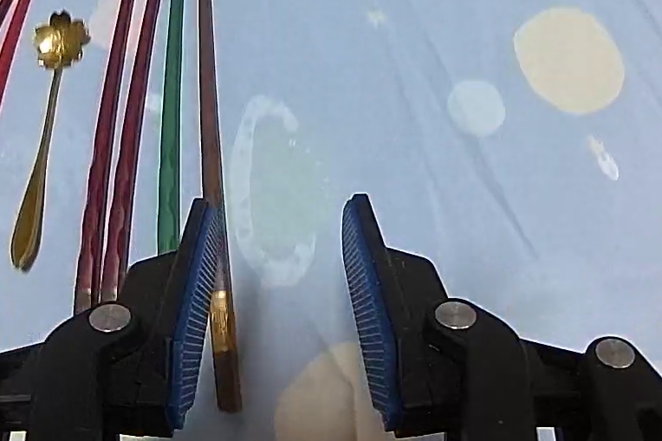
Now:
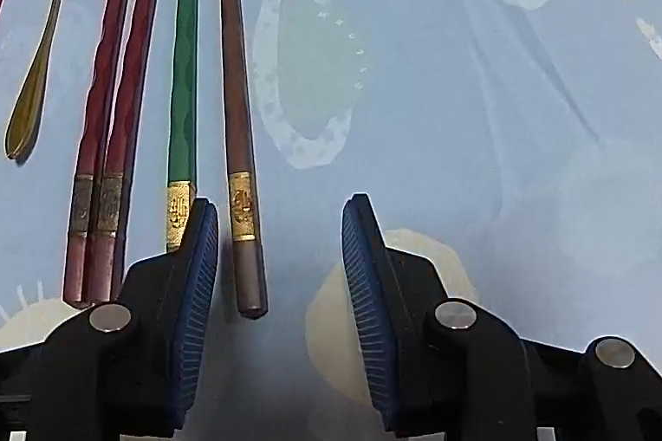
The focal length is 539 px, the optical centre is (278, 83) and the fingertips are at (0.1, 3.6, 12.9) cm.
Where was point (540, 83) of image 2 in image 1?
[488, 208]
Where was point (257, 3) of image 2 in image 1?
[234, 129]
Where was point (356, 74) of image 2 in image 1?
[321, 200]
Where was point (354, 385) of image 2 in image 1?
out of view
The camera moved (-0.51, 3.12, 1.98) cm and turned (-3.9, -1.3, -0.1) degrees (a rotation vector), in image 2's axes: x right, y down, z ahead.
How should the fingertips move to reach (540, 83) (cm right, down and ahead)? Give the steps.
Match in image 1: (488, 208)
Lens distortion: too large to triangulate
Estimated depth ≈ 15.3 cm
Right of the camera ≈ 8.1 cm
Down from the camera ≈ 0.0 cm
From the fingertips = (right, down, depth) − fingertips = (8.1, 0.0, 15.3) − (0.1, 3.6, 12.9) = (8.0, -3.6, 2.4) cm
Between the fingers? no
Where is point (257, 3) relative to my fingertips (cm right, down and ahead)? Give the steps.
Match in image 1: (234, 129)
Lens distortion: small
Without the rotation = (234, 129) rotated by (3.9, 1.3, 0.1) degrees = (246, 92)
Shift in y = 92 − 3 = 89 px
Pixels from centre = 92 − 83 = 9 px
Depth = (focal length × move down − pixels from centre × move ahead) ÷ shift = (539 × 3.12 − 9 × 1.98) ÷ 89 = (1681.68 − 17.82) ÷ 89 = 1663.86 ÷ 89 = 18.7 cm
Right of the camera = (x − centre x) × depth ÷ focal length = (257 − 278) × 18.7 ÷ 539 = -0.7 cm
Down from the camera = (y − centre y) × depth ÷ focal length = (3 − 83) × 18.7 ÷ 539 = -2.8 cm
From the fingertips = (right, down, depth) − fingertips = (-0.7, -2.8, 18.7) − (0.1, 3.6, 12.9) = (-0.8, -6.4, 5.8) cm
Between the fingers? no
